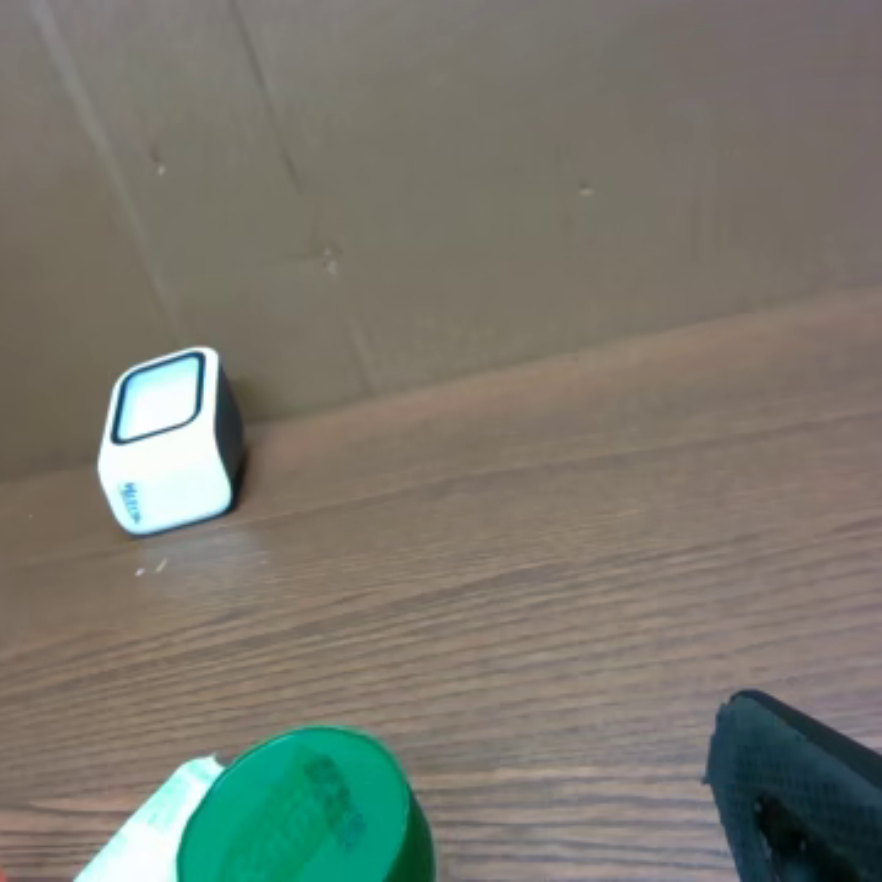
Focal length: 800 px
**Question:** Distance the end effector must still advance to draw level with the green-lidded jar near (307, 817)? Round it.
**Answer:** About 0.08 m

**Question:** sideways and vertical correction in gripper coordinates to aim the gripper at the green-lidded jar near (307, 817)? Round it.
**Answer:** Left by 0.01 m, down by 0.11 m

